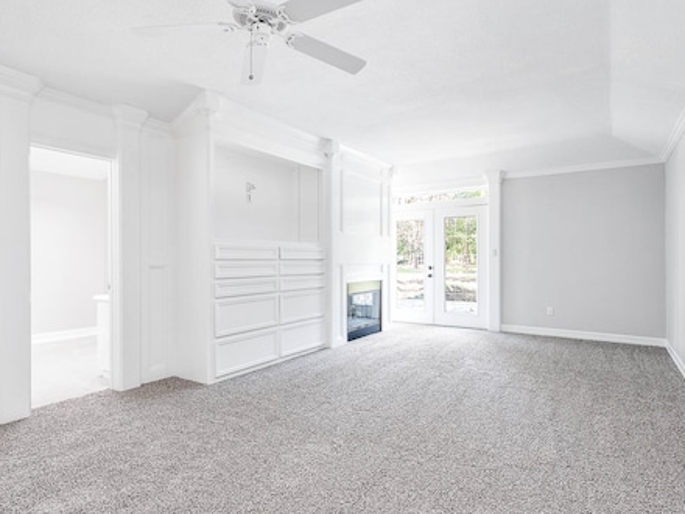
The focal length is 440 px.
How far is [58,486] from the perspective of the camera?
219cm

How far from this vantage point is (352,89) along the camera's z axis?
149 inches

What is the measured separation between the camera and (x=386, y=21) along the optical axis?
2.70 meters

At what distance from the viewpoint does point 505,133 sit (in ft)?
16.3

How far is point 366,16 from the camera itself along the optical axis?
2.66m

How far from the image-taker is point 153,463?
2425 mm

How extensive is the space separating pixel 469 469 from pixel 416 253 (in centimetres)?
555

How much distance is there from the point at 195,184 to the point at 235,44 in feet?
4.95

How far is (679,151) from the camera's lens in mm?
4406

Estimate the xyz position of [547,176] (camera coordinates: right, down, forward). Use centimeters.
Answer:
(303, -117, 642)

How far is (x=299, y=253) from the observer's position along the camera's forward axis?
16.7 feet

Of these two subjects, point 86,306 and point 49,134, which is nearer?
point 49,134

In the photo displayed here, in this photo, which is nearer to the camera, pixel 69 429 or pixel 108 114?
pixel 69 429

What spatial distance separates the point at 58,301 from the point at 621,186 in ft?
26.7

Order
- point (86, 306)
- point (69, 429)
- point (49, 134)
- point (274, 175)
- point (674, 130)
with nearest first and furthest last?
point (69, 429) < point (49, 134) < point (674, 130) < point (274, 175) < point (86, 306)

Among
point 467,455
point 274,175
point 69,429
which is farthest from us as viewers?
point 274,175

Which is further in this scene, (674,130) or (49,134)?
(674,130)

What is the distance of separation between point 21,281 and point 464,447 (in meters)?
3.36

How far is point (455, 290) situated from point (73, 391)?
5489 mm

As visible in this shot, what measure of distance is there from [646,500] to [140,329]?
3.93m

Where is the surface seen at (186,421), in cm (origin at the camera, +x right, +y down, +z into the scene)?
(-110, 117, 306)

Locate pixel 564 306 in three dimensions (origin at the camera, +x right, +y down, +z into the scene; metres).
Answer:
(3.24, 0.72, 6.23)

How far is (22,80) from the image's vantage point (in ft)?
10.7
